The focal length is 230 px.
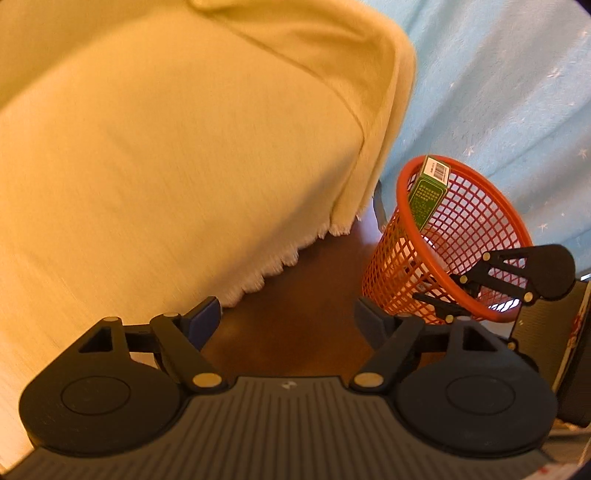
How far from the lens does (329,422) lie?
0.042 m

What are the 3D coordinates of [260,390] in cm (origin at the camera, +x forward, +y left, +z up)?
(5.4, 0.9, -4.1)

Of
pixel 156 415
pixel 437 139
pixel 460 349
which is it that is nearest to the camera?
pixel 156 415

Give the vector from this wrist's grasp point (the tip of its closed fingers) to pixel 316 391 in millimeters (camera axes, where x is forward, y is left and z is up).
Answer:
(-77, -7, -6)

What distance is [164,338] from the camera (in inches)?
2.87

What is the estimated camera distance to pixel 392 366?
60 millimetres

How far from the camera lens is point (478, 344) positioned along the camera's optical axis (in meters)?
0.064

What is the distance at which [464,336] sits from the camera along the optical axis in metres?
0.071

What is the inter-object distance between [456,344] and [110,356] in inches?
4.88

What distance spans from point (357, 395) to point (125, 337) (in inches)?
3.37

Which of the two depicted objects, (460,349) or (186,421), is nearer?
(186,421)

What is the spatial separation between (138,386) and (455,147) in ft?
2.197

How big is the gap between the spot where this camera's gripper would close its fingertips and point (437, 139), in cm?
60.2

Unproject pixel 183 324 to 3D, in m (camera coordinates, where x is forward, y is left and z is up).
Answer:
(0.092, 0.050, -0.038)

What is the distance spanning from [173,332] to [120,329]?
2.5 cm

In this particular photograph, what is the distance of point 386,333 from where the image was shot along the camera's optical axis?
8.8cm

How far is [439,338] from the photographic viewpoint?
0.075 m

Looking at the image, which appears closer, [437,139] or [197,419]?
[197,419]

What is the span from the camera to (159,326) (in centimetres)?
8.1

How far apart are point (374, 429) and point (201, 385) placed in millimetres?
47

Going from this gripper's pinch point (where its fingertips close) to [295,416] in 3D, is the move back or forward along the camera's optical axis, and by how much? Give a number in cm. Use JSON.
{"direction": "back", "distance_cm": 8.6}

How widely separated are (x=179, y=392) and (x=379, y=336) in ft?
0.268

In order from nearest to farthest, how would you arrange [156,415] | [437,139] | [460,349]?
[156,415] < [460,349] < [437,139]

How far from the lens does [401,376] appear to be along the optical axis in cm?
6.0

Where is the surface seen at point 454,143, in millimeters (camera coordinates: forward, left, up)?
(446, -409, 248)

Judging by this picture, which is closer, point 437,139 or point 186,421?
point 186,421

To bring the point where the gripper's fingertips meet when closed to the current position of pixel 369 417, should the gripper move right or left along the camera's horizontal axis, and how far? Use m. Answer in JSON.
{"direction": "right", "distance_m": 0.019}
